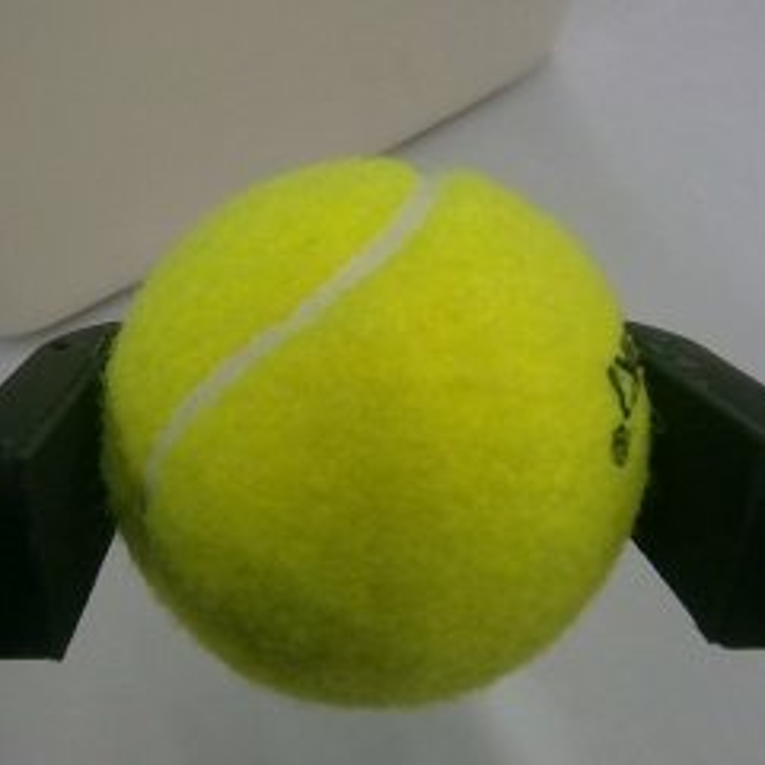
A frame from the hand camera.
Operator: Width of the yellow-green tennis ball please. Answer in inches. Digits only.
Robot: 2.5
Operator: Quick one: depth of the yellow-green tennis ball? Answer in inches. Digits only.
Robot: 2.7
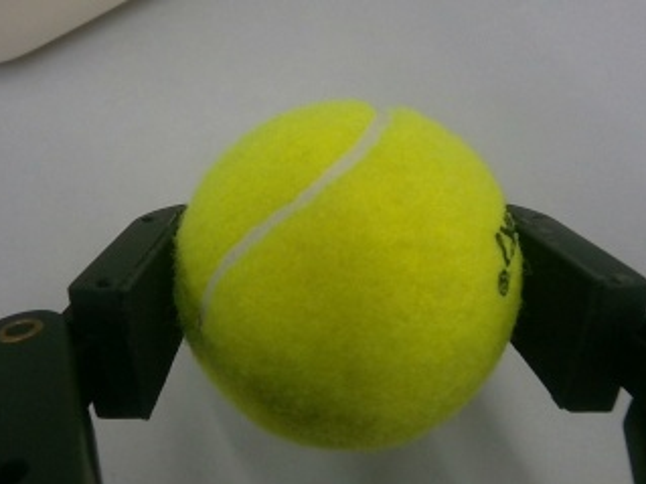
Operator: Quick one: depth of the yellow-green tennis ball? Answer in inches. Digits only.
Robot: 2.7
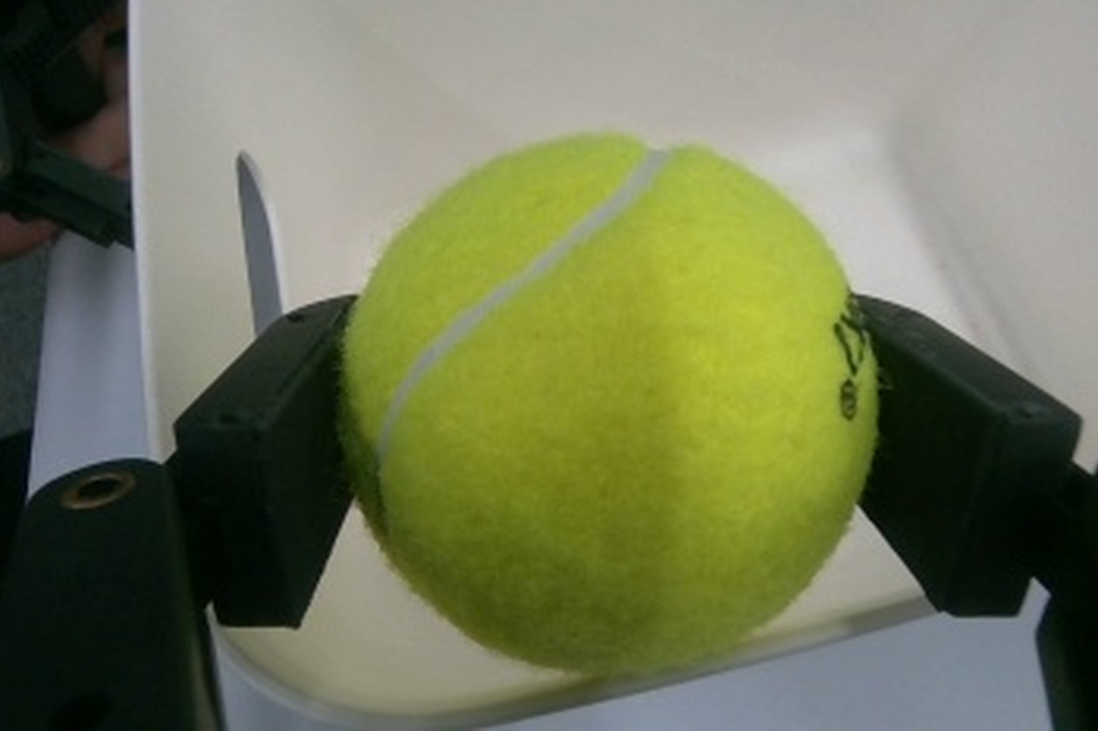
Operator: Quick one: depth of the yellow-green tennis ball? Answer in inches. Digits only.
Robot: 2.8
